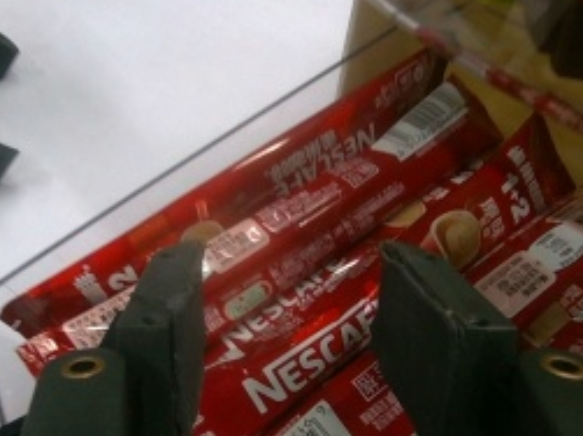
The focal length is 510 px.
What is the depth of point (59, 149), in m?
0.24
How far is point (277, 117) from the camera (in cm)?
26.2
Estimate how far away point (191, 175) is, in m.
0.23
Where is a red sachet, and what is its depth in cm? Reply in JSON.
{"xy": [333, 135], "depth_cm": 14.3}
